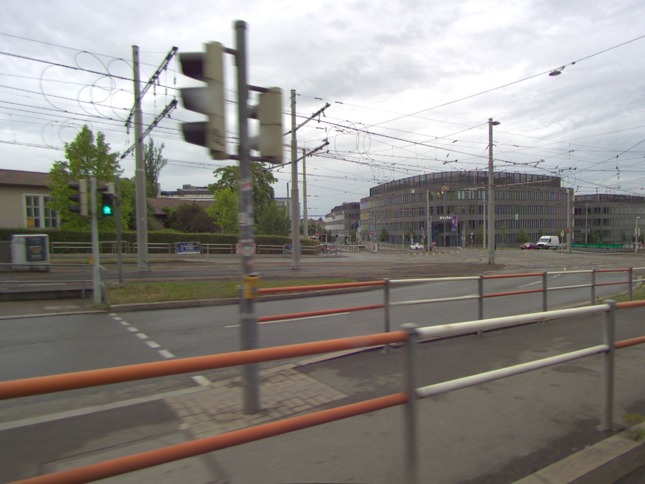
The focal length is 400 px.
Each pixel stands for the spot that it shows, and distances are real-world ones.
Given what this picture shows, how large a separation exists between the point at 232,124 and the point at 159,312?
311 inches

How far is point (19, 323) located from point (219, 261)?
51.3 ft

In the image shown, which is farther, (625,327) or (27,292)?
(27,292)

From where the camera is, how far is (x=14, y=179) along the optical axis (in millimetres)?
42026

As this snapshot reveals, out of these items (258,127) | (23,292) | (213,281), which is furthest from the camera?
(213,281)

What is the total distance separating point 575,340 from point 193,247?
3029cm

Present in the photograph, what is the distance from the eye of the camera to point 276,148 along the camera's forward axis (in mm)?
3474

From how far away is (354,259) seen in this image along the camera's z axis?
1174 inches

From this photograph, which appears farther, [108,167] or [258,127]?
[108,167]

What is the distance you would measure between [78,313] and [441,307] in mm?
8558

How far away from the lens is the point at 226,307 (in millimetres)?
9759

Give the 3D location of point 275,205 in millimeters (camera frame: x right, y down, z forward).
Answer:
(-6181, -4636, 51881)

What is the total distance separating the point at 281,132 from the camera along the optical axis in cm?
367

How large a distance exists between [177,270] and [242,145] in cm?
1485

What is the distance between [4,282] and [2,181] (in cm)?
3947

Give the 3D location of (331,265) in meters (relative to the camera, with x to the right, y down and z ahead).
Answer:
(0.47, 1.27, 22.42)

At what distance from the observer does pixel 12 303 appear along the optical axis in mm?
9422

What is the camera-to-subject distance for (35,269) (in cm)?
1533

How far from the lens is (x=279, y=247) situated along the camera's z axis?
1613 inches

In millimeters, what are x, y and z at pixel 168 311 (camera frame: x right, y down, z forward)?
(-3856, 1670, 9951)

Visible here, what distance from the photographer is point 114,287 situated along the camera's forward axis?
11.1 m

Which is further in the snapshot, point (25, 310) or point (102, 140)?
point (102, 140)

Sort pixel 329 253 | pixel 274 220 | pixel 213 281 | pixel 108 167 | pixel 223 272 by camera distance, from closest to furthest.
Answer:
1. pixel 213 281
2. pixel 223 272
3. pixel 108 167
4. pixel 329 253
5. pixel 274 220
